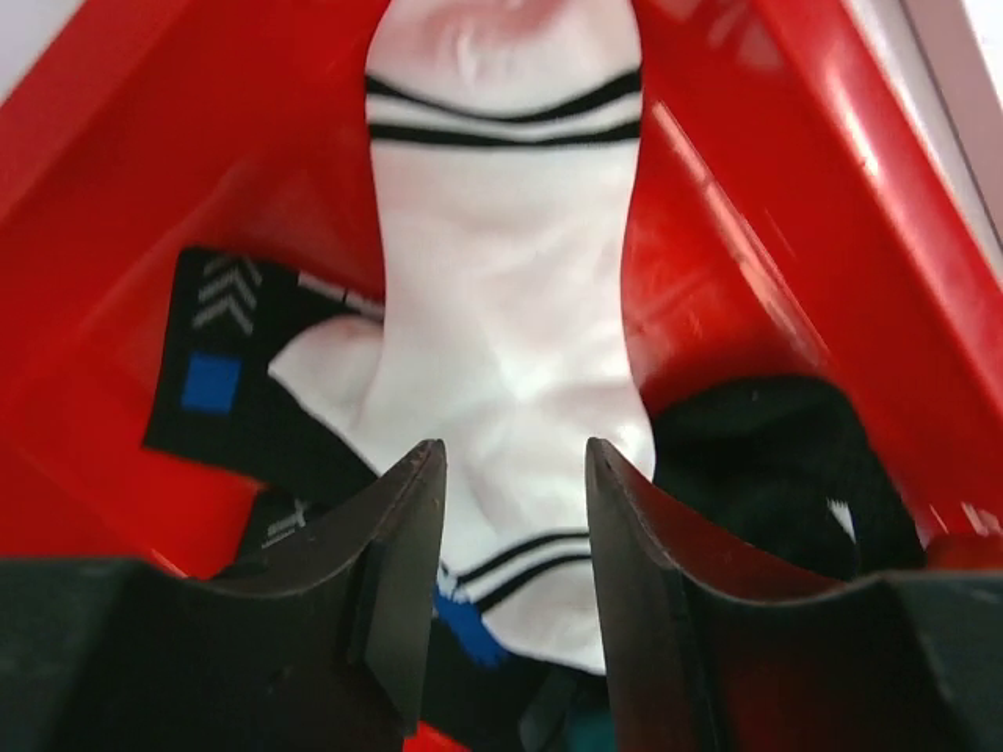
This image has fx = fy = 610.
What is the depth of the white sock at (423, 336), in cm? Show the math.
Physical size ≈ 10.2 cm
Endpoints: (301, 336), (622, 336)
Apparent size = 622 - 301 = 321 px
Depth = focal length * physical size / apparent size = 610 * 10.2 / 321 = 19.4 cm
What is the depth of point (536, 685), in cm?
24.6
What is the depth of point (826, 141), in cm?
12.0
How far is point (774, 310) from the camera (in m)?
0.20
